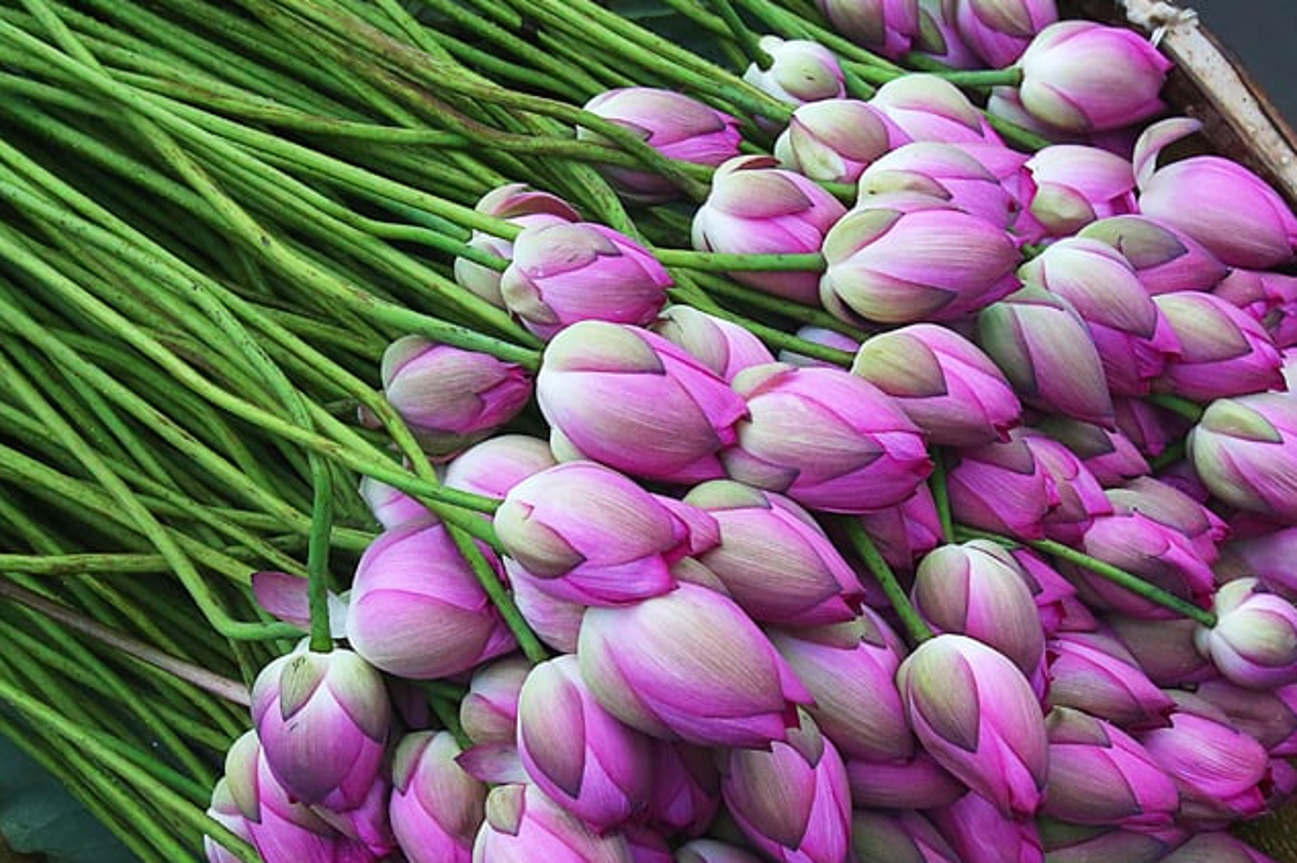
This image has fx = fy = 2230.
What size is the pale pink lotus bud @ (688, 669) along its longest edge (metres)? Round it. I make the pale pink lotus bud @ (688, 669) about 0.10 meters.
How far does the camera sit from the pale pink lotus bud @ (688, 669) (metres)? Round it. It's 0.94 meters away.
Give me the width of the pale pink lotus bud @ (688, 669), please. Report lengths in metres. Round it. Approximately 0.07 meters.
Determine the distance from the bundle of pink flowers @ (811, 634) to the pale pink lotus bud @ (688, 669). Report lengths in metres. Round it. It's about 0.11 meters.
